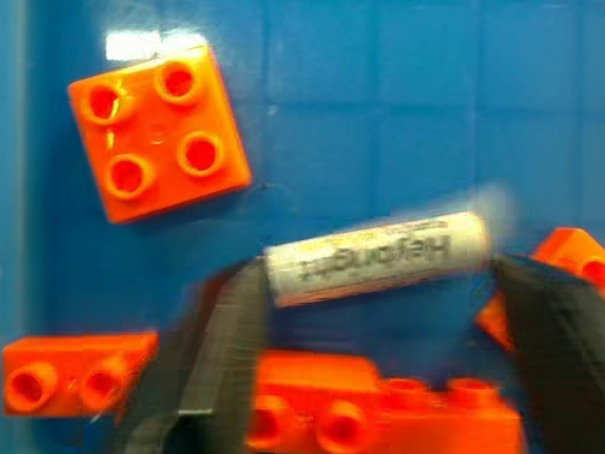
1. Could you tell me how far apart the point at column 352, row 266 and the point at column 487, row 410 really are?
4.3 cm
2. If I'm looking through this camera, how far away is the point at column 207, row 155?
10.8 cm
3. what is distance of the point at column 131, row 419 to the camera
6.1 cm
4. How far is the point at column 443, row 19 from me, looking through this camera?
12.3 cm
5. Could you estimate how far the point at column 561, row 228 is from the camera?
12.2 cm
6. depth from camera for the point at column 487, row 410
10.3 cm
